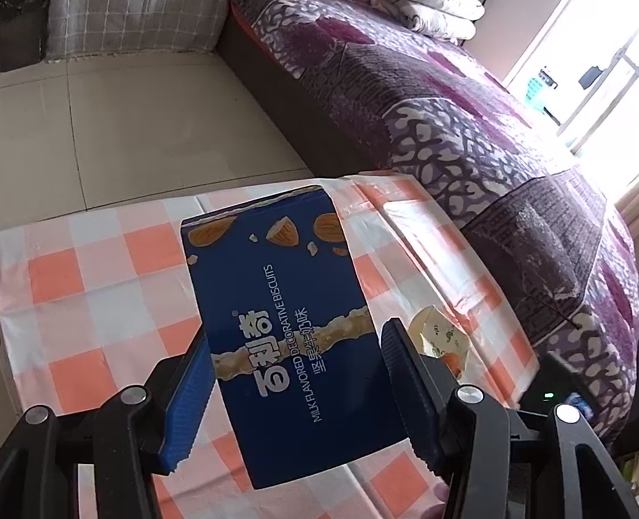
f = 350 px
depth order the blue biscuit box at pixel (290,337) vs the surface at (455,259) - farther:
The surface at (455,259)
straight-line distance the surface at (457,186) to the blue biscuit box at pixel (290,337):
59.9 centimeters
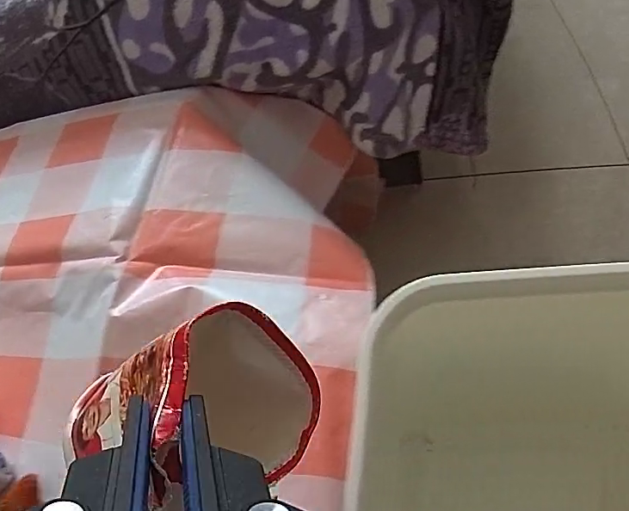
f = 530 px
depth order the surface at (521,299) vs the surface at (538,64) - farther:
The surface at (538,64)
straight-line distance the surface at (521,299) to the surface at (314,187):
24.1 centimeters
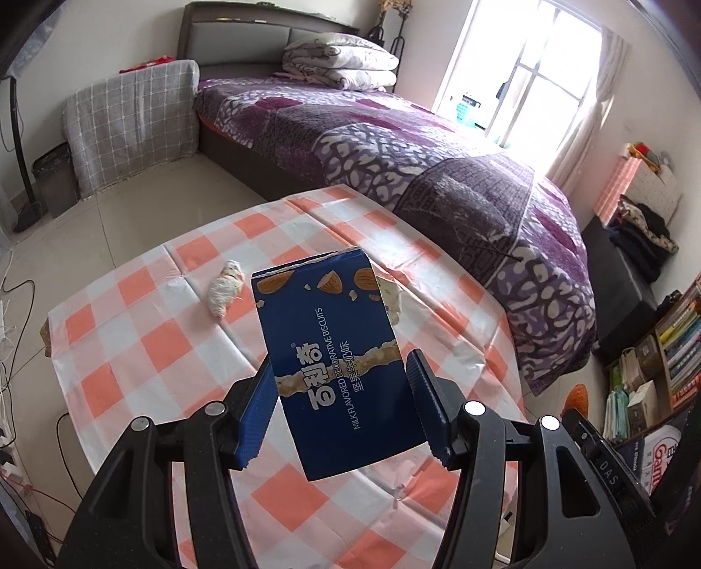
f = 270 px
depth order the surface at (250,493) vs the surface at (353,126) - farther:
The surface at (353,126)
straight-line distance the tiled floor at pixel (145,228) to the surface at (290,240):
68.0 centimeters
